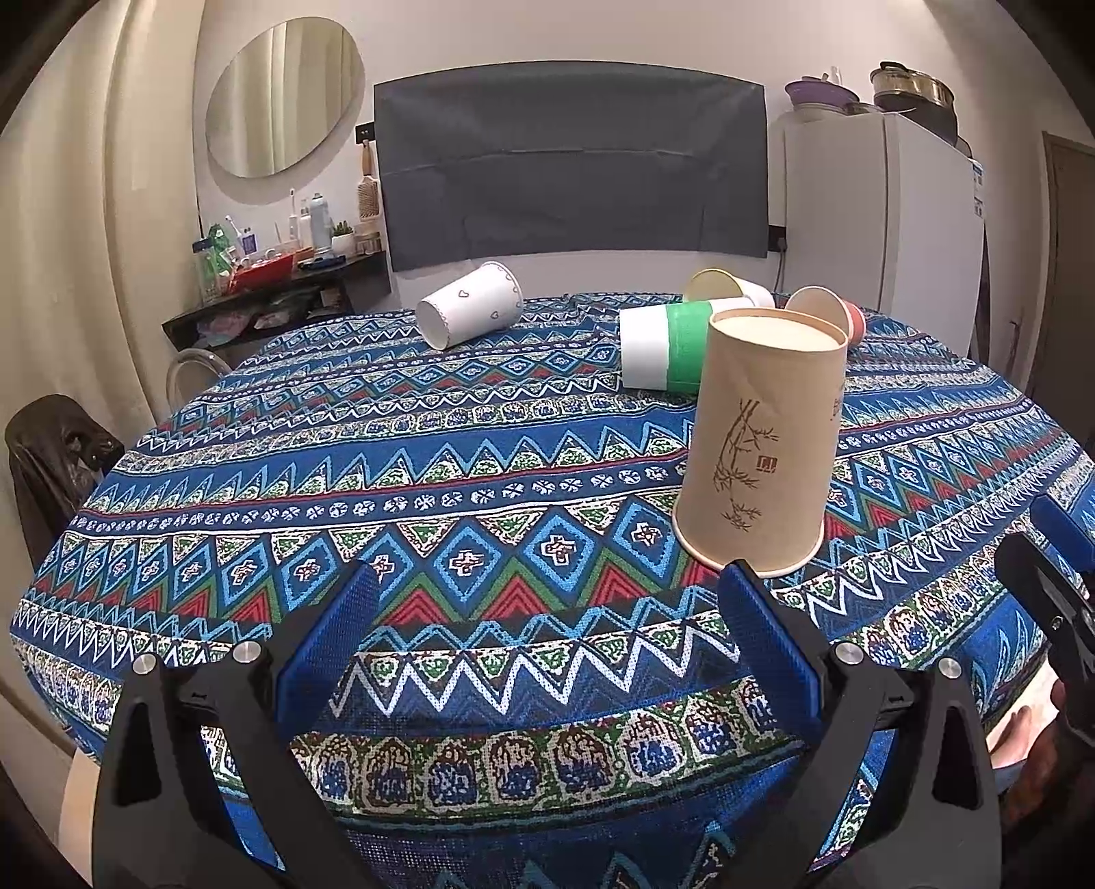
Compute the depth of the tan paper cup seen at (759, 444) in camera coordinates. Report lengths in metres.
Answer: It's about 0.122 metres away.
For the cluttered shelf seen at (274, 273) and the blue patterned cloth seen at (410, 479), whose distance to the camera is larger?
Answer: My answer is the cluttered shelf.
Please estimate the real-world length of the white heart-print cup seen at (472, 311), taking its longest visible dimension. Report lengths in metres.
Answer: I'd put the white heart-print cup seen at (472, 311) at 0.109 metres.
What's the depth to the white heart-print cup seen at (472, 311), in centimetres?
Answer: Looks like 38.0 centimetres.
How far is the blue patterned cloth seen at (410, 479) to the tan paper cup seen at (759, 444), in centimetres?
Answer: The distance is about 16.7 centimetres.
